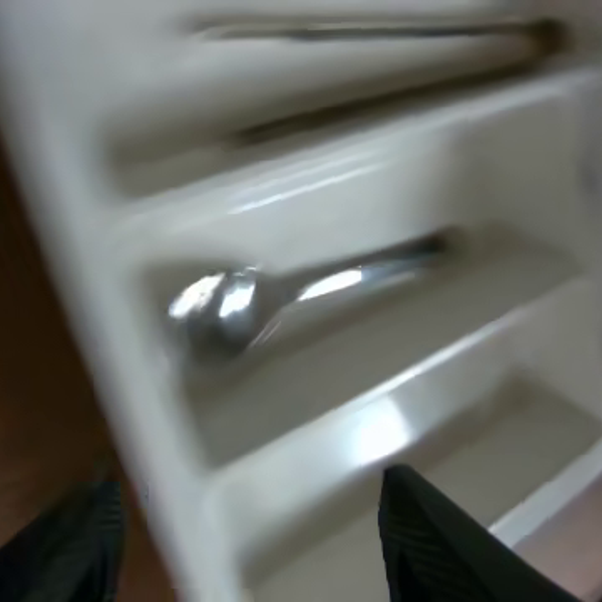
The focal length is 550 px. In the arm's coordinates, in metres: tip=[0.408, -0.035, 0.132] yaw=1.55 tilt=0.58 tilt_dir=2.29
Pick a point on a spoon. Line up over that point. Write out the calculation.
Spoon: pixel (226, 310)
Where the gripper would land: (129, 383)
Gap right in the picture ≈ 0.056 m
Gap up in the picture ≈ 0.018 m
Picture right, in the arm's axes = (cos(yaw), sin(yaw)) = (cos(1.55), sin(1.55)) = (0.021, 1.000)
Picture up, in the arm's axes = (-sin(yaw), cos(yaw)) = (-1.000, 0.021)
Move = gap right * picture right + gap up * picture up = 0.056 * (0.021, 1.000) + 0.018 * (-1.000, 0.021) = (-0.017, 0.056) m
Target = tip + move = (0.408, -0.035) + (-0.017, 0.056) = (0.391, 0.021) m
Distance to move = sqrt((-0.017)^2 + 0.056^2) = 0.059 m
Already lined up (within 0.02 m)? 0.059 >= 0.02, so no
